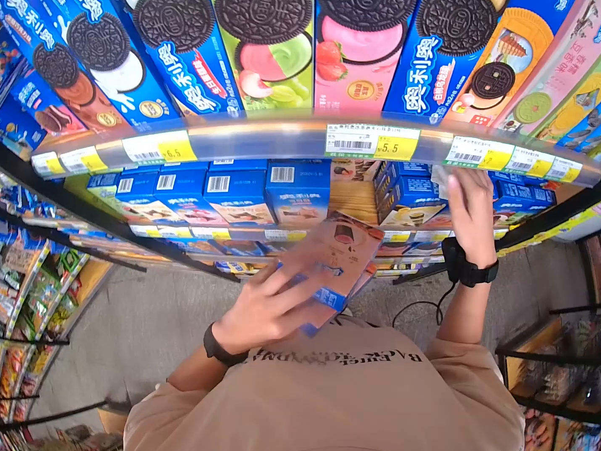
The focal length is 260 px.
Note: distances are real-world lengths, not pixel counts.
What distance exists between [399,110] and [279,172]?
19.8 cm

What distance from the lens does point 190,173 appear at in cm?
35.1

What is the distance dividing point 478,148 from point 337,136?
5.33 inches

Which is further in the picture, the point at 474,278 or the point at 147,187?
the point at 147,187

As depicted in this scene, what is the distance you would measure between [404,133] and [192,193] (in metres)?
0.28

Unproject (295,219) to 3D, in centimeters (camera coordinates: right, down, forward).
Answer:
(-0.8, -1.0, 45.0)

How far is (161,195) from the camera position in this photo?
34.8 cm

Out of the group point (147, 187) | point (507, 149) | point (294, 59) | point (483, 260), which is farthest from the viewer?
point (147, 187)

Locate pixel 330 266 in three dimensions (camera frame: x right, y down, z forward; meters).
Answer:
(0.035, 0.047, 0.293)

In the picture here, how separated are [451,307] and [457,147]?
262 millimetres

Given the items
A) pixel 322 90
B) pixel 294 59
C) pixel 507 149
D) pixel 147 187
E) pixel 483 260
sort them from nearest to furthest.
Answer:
pixel 294 59 < pixel 322 90 < pixel 507 149 < pixel 483 260 < pixel 147 187

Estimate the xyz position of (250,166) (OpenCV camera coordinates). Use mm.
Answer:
(-70, -82, 351)

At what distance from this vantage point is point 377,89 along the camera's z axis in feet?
0.53

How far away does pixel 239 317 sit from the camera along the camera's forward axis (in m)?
0.28

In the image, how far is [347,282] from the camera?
0.898ft

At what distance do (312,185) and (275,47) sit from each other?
21.9 centimetres

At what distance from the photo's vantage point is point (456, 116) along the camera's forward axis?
0.17m

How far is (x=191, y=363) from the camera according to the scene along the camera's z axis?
294mm

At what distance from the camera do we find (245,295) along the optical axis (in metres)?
0.28

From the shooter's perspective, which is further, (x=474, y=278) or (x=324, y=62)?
(x=474, y=278)

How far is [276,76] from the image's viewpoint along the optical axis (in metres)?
0.15

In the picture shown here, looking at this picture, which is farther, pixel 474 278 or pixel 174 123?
pixel 474 278

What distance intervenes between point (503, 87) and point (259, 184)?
0.30 metres
